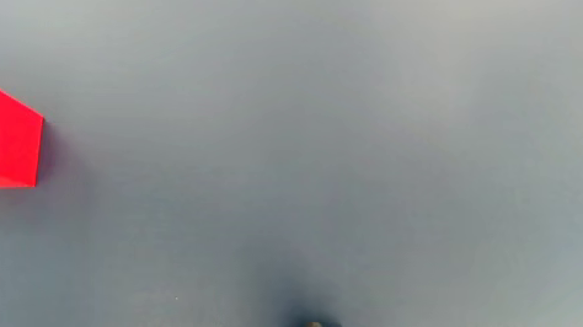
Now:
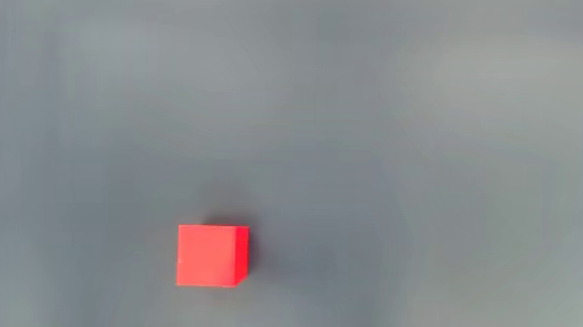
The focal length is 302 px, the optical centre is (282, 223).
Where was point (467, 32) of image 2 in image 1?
out of view
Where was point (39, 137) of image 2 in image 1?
out of view
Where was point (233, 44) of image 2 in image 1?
out of view
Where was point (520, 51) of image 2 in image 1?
out of view
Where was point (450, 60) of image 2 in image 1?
out of view
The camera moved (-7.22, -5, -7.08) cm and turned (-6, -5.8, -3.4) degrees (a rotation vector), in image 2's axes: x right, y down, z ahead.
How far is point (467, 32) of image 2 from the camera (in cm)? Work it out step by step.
Same point in image 1: out of view, so can't triangulate
Depth by eye ≈ 15.9 cm
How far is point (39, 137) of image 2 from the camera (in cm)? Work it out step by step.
Same point in image 1: out of view, so can't triangulate
Depth by eye ≈ 17.6 cm
